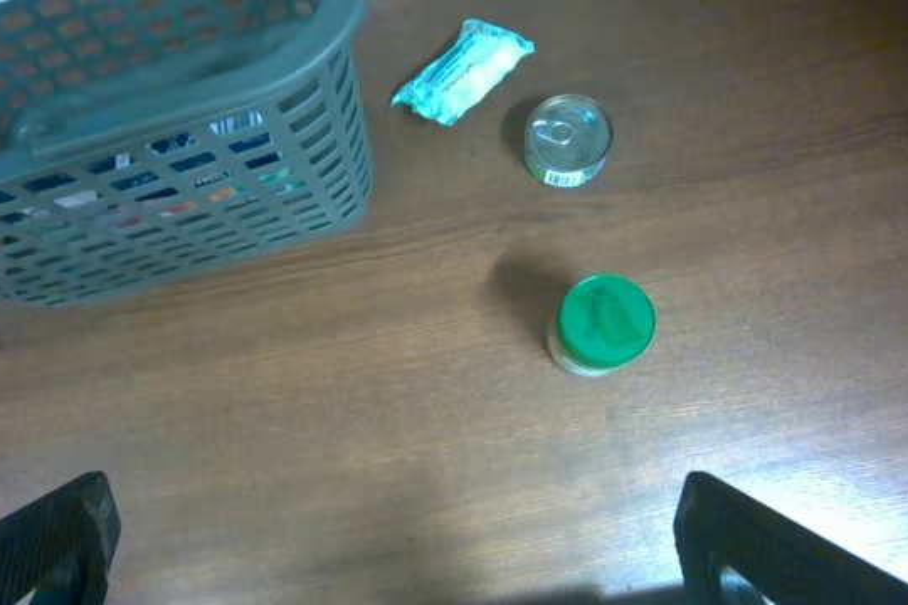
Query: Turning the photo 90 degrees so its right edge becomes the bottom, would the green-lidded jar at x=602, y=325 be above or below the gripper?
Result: below
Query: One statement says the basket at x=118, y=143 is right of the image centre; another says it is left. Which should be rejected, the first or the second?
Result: the first
